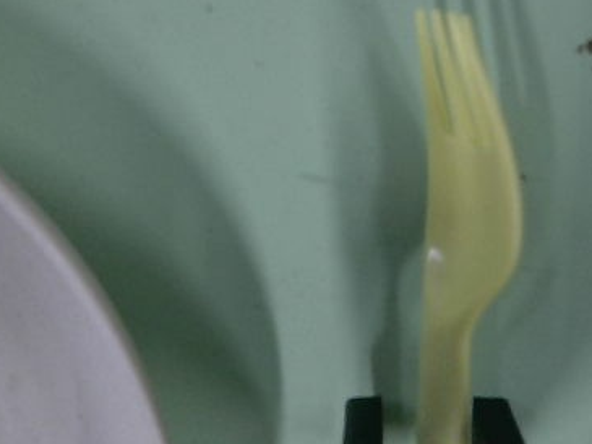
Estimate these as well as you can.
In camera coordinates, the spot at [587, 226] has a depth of fifteen centimetres.
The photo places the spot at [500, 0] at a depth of fourteen centimetres.
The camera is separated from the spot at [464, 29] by fourteen centimetres.
